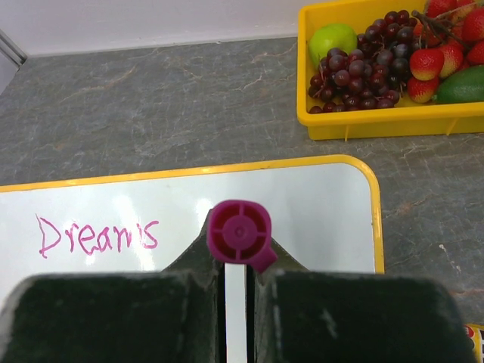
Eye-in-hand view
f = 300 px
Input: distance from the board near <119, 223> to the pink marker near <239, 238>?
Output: 197 millimetres
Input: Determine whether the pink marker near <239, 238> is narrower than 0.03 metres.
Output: yes
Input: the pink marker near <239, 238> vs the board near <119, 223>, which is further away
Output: the board
